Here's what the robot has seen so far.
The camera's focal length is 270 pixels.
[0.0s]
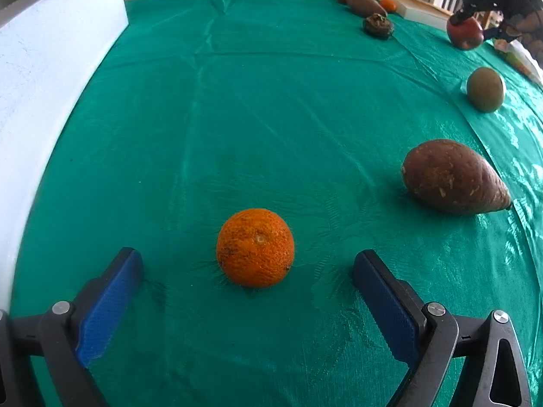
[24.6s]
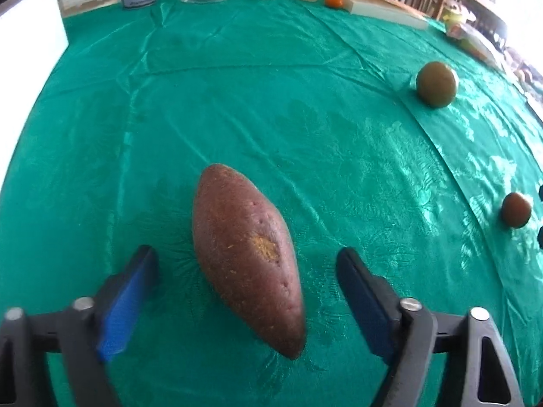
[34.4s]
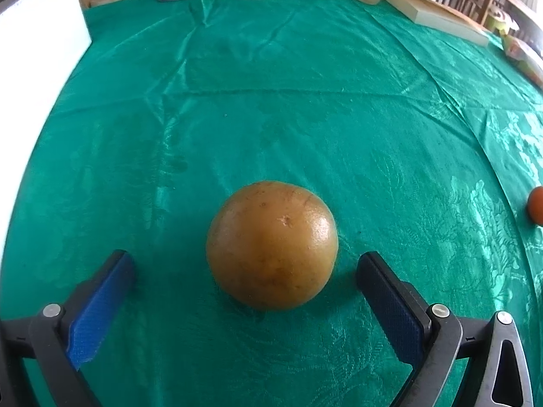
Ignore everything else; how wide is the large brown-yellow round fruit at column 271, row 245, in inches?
1.7
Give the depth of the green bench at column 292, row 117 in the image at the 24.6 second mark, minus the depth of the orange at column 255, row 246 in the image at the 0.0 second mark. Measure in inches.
3.8
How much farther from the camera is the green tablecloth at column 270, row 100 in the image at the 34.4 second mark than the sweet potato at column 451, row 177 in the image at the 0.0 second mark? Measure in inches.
2.7
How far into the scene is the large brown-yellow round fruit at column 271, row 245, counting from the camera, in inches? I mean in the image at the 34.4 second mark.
3.0
